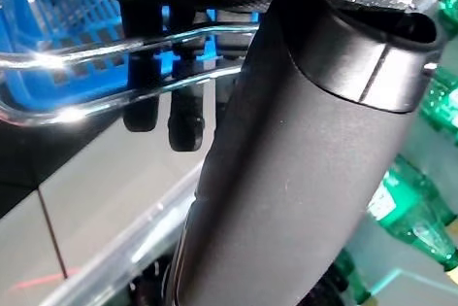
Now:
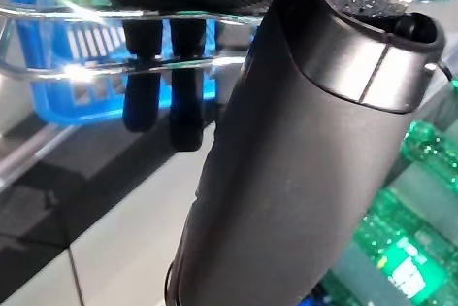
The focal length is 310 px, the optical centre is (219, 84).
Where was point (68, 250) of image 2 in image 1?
[37, 190]
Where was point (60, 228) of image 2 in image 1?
[27, 169]
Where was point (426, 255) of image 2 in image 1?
[398, 177]
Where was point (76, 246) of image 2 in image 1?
[46, 186]
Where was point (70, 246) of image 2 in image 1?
[39, 187]
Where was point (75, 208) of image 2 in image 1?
[39, 148]
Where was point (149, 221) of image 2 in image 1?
[120, 161]
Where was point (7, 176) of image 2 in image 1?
out of view
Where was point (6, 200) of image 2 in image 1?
out of view
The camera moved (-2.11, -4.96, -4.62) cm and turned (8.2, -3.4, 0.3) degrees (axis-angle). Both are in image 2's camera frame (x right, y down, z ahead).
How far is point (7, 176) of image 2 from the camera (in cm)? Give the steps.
In image 1: out of view, so can't triangulate
Depth by eye ~ 64.2 cm
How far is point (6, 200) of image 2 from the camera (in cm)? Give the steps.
In image 1: out of view, so can't triangulate
Depth by eye ~ 64.6 cm
